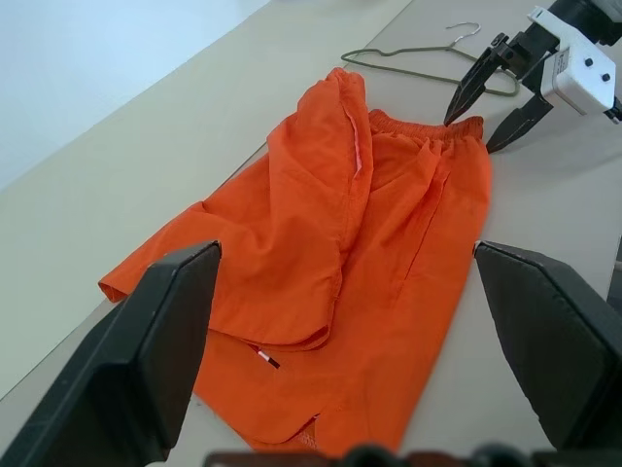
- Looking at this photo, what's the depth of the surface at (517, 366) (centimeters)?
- 8.3 cm
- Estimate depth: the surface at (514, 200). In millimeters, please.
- 339 mm
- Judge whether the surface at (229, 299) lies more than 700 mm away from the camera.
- no
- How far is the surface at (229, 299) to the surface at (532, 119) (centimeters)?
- 31.5 cm
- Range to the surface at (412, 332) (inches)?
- 10.4 in
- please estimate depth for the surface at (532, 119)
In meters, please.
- 0.349 m
